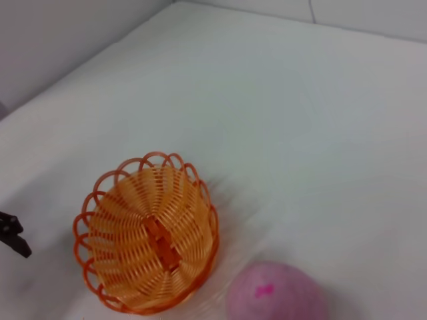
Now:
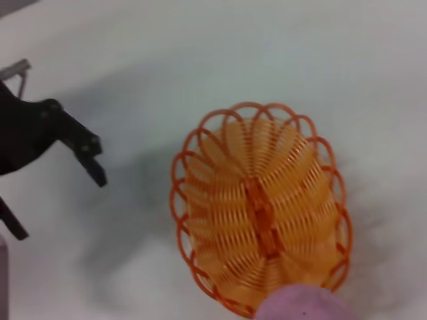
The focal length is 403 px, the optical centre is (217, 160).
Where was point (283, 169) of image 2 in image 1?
[171, 201]
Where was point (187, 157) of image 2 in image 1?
[87, 216]
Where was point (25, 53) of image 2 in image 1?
out of view
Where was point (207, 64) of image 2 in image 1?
[104, 151]
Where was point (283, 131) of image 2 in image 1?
[163, 172]
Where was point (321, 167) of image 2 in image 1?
[193, 184]
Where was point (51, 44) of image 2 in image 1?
out of view
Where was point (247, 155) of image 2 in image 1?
[142, 202]
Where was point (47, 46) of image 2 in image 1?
out of view
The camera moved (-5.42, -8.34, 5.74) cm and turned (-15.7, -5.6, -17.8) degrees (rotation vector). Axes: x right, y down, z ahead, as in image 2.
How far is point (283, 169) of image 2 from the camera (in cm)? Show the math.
Match in image 1: (171, 201)
Lens distortion: small
Without the rotation = (171, 201) rotated by (15.7, 5.6, 17.8) degrees = (217, 81)
Shift in y = 81 - 169 = -88 px
Pixels from centre = 81 - 160 = -79 px
Depth = (focal length * move down - pixels from centre * move ahead) / shift = (403 * (-8.34) - (-79) * 5.74) / (-88) = (-3361.02 - (-453.46)) / (-88) = -2907.56 / (-88) = 33.0 cm
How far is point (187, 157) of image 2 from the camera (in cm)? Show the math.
Match in image 1: (87, 216)
Lens distortion: small
Without the rotation = (87, 216) rotated by (15.7, 5.6, 17.8) degrees = (134, 71)
Shift in y = 71 - 157 = -86 px
Pixels from centre = 71 - 160 = -89 px
Depth = (focal length * move down - pixels from centre * move ahead) / shift = (403 * (-8.34) - (-89) * 5.74) / (-86) = (-3361.02 - (-510.86)) / (-86) = -2850.16 / (-86) = 33.1 cm
